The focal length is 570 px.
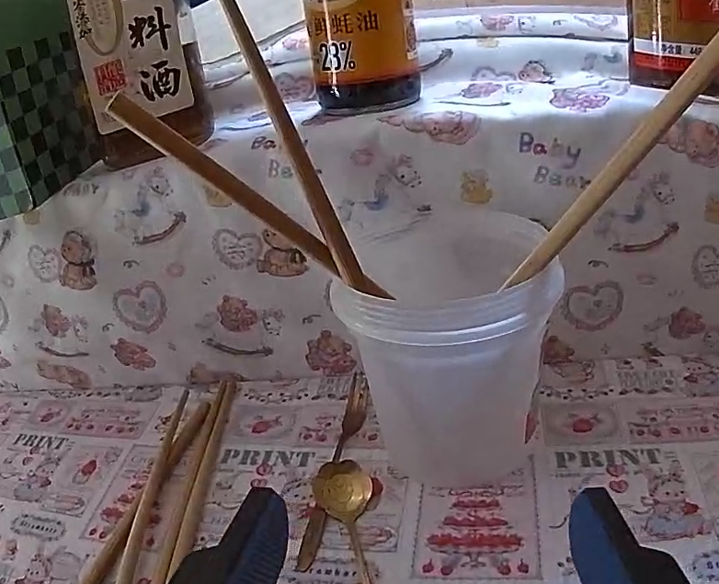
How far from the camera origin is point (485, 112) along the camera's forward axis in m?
0.262

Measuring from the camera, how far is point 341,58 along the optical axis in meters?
0.282

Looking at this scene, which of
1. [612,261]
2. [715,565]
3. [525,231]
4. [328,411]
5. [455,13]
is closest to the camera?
[715,565]

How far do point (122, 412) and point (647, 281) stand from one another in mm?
333

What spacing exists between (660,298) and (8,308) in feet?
1.371

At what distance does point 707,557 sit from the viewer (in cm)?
18.1

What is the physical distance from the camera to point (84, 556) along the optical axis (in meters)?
0.240

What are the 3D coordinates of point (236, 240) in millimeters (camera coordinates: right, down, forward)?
(-68, -29, 305)

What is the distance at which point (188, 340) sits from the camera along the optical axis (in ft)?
1.104

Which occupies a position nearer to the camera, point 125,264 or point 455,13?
point 125,264

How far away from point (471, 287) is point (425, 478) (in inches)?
3.82

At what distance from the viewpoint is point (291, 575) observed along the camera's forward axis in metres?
0.219

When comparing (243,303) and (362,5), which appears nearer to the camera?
(362,5)

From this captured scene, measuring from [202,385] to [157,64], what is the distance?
19.8 centimetres

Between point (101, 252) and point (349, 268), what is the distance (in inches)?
7.24

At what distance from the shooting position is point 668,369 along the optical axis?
29.3 cm

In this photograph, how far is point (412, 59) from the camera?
0.292 meters

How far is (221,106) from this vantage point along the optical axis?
1.228 feet

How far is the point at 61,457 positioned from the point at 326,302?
19.9 cm

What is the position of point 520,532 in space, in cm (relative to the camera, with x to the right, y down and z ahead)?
(6.8, 10.2, 21.8)

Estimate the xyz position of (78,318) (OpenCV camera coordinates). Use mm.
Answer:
(-184, 13, 336)

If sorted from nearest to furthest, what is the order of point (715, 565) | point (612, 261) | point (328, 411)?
1. point (715, 565)
2. point (612, 261)
3. point (328, 411)

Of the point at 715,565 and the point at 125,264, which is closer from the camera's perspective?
the point at 715,565
